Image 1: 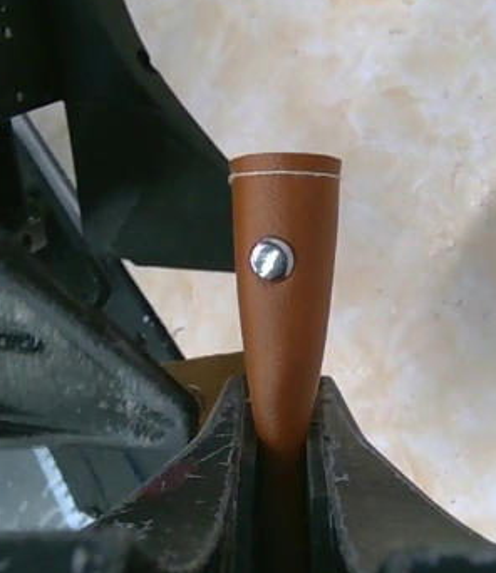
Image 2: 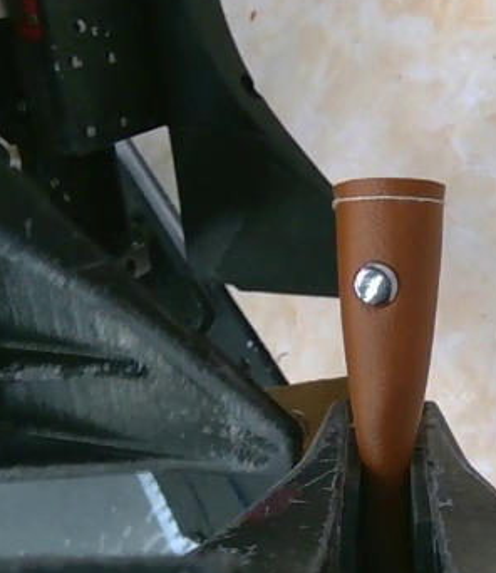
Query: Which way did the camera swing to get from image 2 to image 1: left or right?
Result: right
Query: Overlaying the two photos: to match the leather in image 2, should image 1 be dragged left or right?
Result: right
